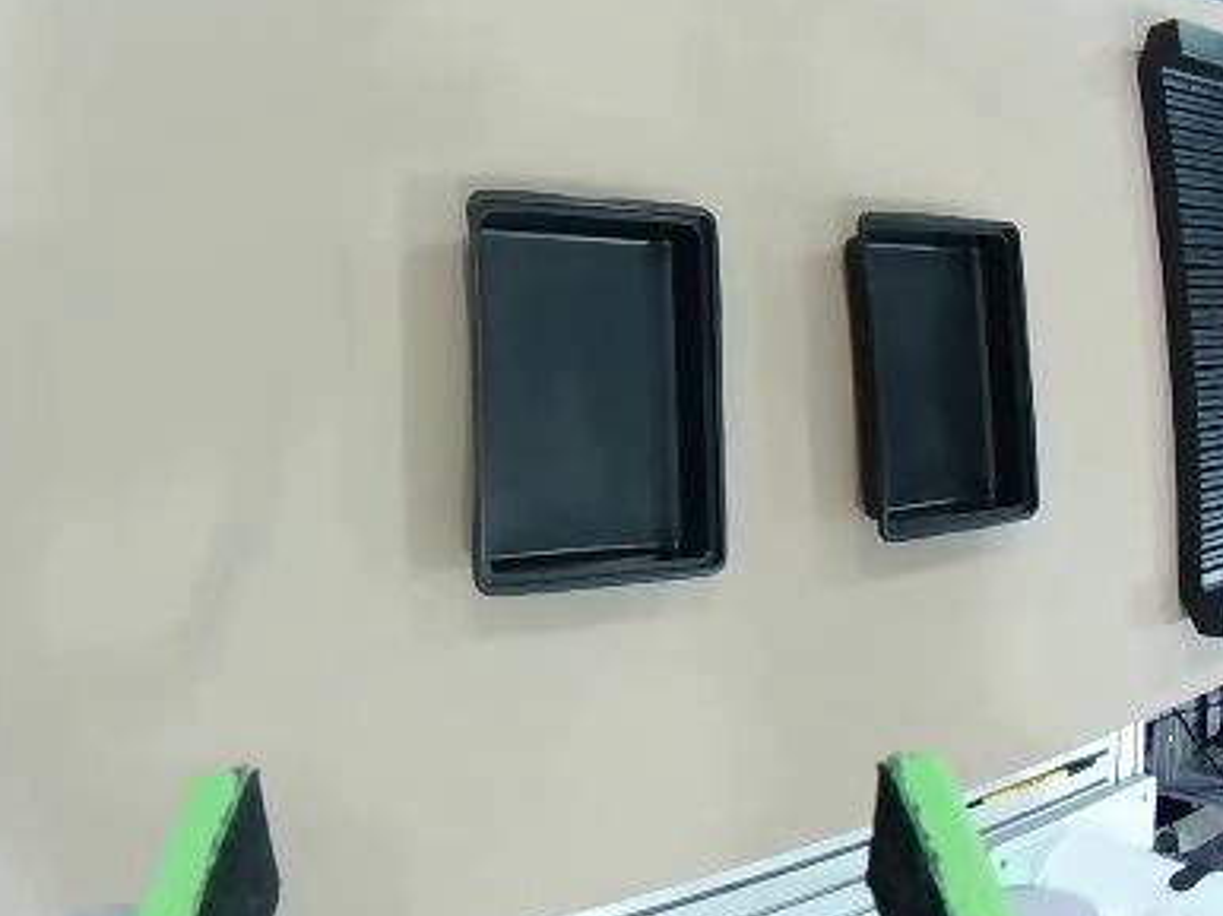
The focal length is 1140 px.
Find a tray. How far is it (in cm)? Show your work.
Pixel: (594, 293)
Endpoints: (594, 199), (599, 583)
Size in pixels = sqrt((599 - 594)^2 + (583 - 199)^2) = 384 px
Actual size: about 18.8 cm
Distance from the camera = focal length * actual size / size in pixels = 1140 * 18.8 / 384 = 55.8 cm
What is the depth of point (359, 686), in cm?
53.0
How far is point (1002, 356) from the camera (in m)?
0.698
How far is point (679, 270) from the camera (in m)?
0.594
